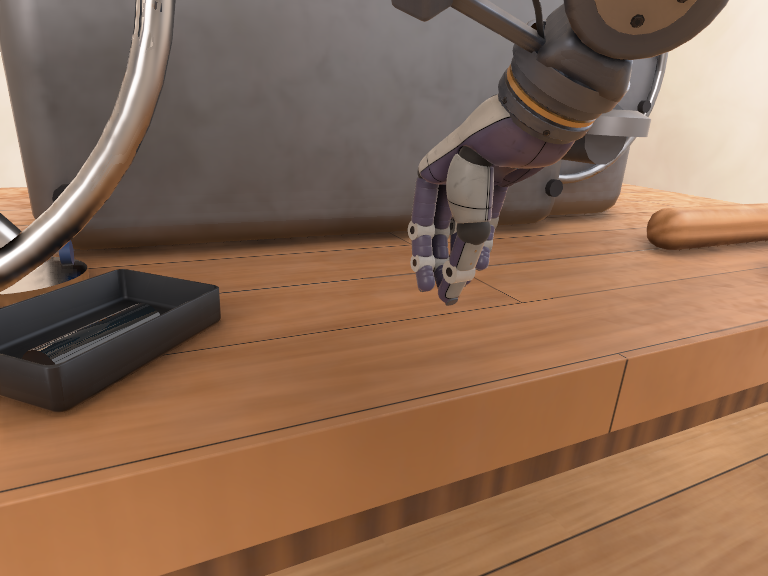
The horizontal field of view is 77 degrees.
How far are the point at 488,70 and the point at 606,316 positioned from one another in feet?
1.493

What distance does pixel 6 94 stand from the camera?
174.8cm

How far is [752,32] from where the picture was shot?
2097 millimetres

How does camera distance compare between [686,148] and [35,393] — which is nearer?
[35,393]

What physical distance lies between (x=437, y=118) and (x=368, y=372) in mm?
509

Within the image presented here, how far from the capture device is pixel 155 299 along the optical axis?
479mm

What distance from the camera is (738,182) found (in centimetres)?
220.6

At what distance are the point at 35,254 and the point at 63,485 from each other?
21.8cm

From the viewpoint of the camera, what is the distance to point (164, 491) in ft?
0.916

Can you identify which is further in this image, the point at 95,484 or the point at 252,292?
the point at 252,292

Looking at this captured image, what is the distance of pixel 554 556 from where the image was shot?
1.254 metres

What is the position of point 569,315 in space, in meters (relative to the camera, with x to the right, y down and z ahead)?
(0.199, 0.029, 0.520)

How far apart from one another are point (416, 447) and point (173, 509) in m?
0.164

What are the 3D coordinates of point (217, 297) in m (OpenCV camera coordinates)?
(-0.153, 0.009, 0.447)

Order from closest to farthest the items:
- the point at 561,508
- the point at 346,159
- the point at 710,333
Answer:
the point at 710,333
the point at 346,159
the point at 561,508

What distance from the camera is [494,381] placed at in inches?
15.02

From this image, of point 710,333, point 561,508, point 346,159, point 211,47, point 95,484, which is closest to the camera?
point 95,484

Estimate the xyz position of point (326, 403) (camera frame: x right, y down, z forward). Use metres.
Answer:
(-0.040, 0.081, 0.341)

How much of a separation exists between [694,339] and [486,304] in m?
0.204

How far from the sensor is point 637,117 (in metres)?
0.678

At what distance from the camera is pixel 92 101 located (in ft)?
1.851

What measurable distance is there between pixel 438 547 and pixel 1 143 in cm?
203.2

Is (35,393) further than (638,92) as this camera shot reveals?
No
